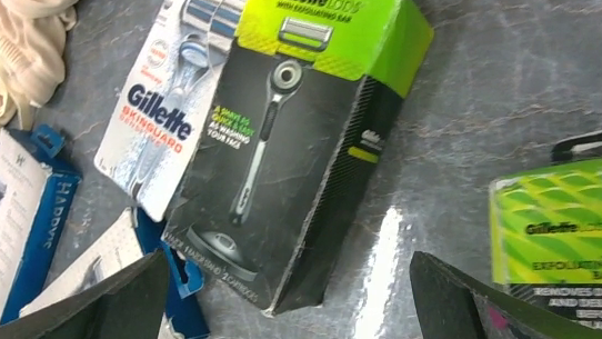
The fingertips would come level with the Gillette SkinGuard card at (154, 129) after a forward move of 0.185m.
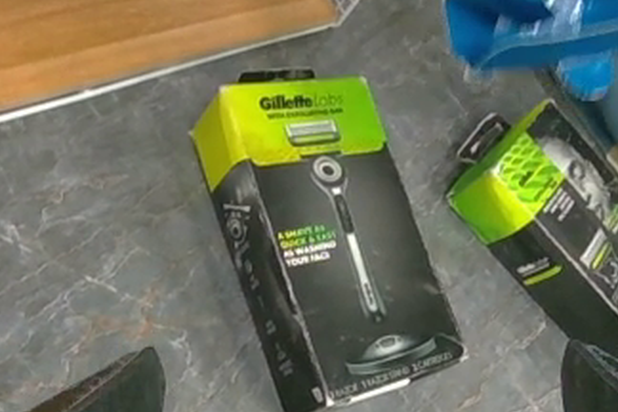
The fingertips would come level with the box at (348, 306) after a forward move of 0.162m.
